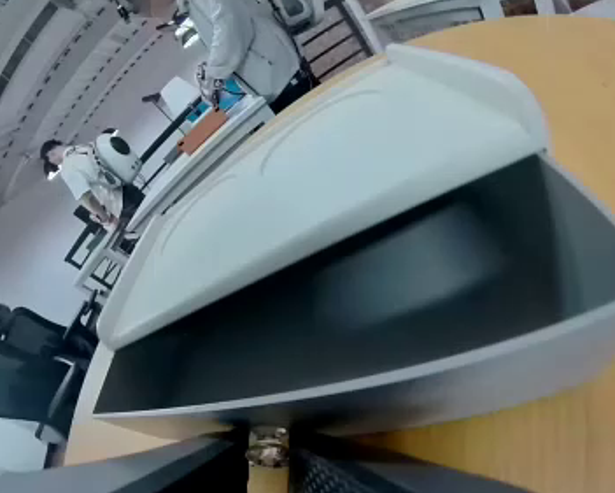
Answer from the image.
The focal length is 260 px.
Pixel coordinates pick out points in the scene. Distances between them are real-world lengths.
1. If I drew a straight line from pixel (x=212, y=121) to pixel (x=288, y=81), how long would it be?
40.7 centimeters
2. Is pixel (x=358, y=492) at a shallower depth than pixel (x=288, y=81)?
yes
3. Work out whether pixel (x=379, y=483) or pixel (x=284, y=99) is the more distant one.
pixel (x=284, y=99)
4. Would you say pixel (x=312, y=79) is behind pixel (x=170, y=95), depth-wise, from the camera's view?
no
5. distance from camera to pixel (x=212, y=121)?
124.6 centimeters
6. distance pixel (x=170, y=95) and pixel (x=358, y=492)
227.6 centimeters
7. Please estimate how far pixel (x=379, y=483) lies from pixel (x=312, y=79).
134.6 centimeters
